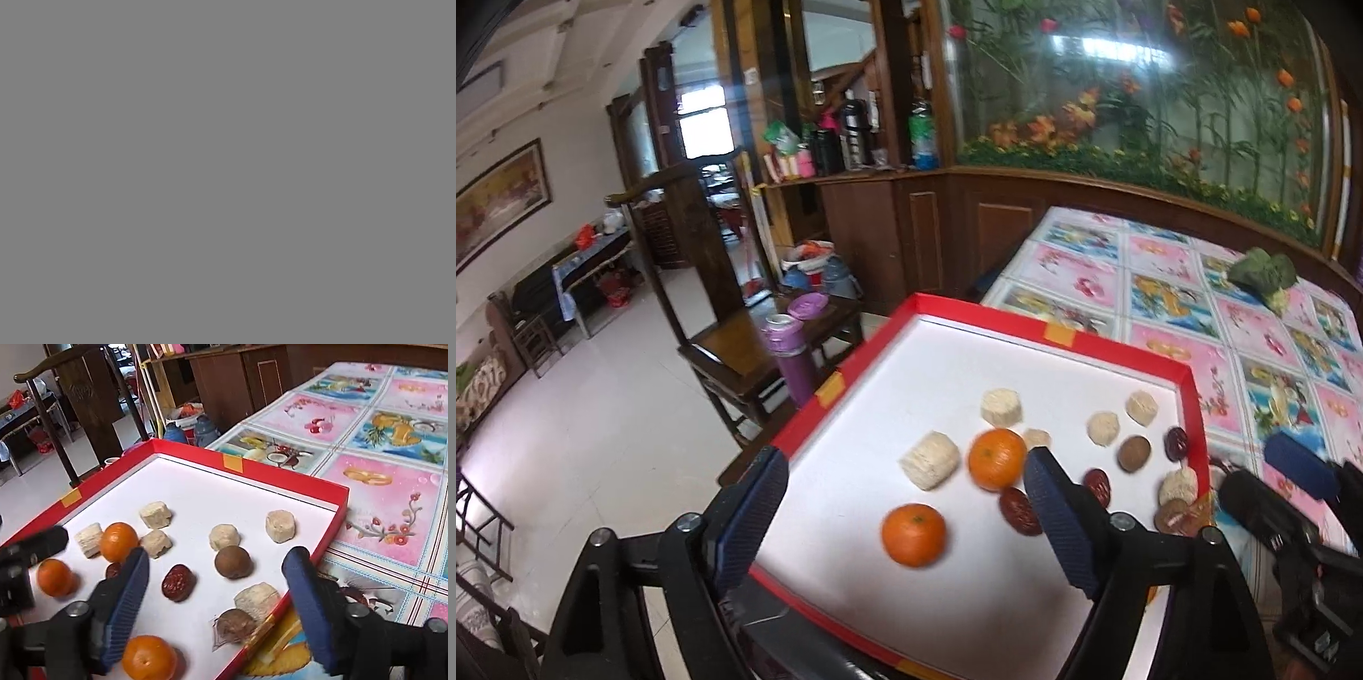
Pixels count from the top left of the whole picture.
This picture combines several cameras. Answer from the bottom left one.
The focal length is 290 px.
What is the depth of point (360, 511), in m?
0.224
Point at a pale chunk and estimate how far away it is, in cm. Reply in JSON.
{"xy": [257, 599], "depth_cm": 15.5}
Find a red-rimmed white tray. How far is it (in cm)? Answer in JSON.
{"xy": [257, 472], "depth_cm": 26.7}
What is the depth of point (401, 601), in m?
0.146
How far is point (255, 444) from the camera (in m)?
0.356
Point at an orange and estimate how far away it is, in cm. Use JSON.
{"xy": [149, 659], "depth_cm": 13.1}
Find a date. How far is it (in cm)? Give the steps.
Position in the image: (178, 582)
Edges: (165, 575), (191, 592)
Span in the image = √((191 - 165)² + (592 - 575)²) = 31 px
True span ≈ 2.1 cm
Distance from the camera = focal length · true span / span in the image = 290 · 2.1 / 31 = 19.6 cm
